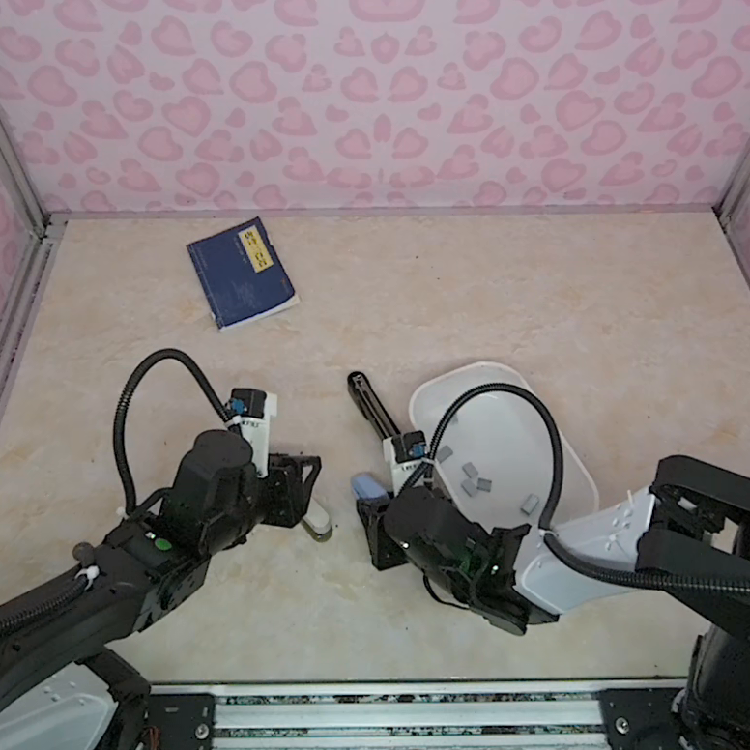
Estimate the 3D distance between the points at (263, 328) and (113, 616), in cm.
55.5
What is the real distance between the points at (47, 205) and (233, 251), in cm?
35.9
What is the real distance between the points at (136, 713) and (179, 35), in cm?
82.2
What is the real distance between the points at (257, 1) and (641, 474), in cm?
80.6
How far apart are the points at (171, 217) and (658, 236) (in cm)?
82.3
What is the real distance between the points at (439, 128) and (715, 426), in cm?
58.6
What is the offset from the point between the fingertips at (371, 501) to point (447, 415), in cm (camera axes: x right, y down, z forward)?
7.9, -12.7, -10.3
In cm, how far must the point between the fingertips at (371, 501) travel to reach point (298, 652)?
18.8
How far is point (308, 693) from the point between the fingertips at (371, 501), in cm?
22.0
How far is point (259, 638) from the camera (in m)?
0.814
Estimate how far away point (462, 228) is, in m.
1.214
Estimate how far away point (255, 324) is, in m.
1.082
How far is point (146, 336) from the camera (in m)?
1.082
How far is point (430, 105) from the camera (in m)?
1.110
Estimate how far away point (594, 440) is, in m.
0.968
